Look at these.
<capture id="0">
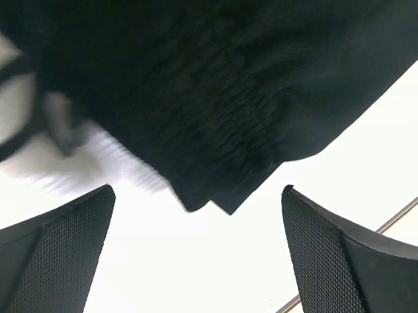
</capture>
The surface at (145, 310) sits 9.6 inches from the camera.
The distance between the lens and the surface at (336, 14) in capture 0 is 6.7 inches.
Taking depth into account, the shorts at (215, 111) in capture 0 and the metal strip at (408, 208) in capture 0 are 15.5 inches apart.
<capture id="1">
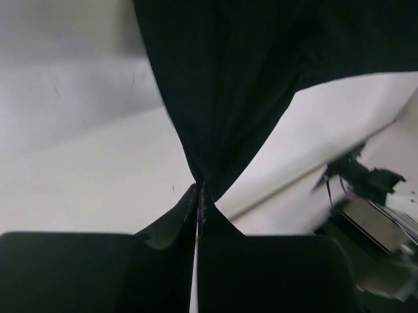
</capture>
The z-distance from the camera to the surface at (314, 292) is 1.2 inches.
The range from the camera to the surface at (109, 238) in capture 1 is 1.3 inches.
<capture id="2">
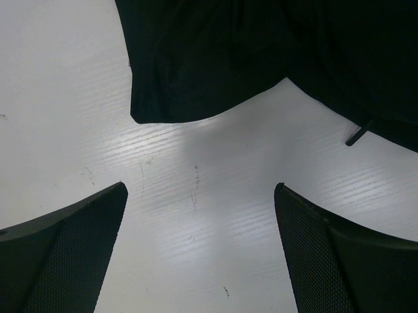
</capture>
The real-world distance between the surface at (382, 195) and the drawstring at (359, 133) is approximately 2.6 inches.
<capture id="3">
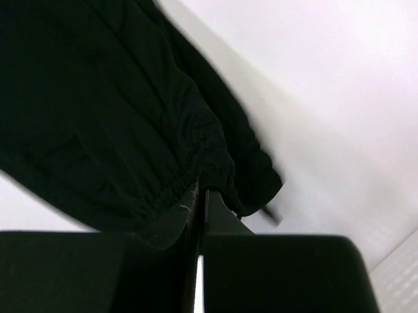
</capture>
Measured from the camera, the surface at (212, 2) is 10.3 inches away.
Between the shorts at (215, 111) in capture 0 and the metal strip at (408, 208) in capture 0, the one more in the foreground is the shorts.
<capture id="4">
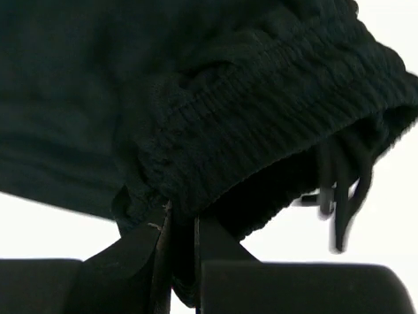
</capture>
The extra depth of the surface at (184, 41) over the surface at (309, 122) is 5.6 inches.
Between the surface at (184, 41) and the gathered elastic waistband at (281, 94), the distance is 6.3 inches.
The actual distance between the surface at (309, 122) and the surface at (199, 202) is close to 1.8 inches.
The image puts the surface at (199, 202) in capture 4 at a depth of 4.7 inches.
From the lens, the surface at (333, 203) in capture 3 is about 11.3 inches away.
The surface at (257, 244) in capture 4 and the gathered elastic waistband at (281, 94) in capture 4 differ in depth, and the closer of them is the gathered elastic waistband at (281, 94) in capture 4.
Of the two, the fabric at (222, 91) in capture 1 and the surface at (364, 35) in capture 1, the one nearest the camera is the fabric at (222, 91) in capture 1.
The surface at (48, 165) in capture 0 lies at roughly 5.6 inches from the camera.
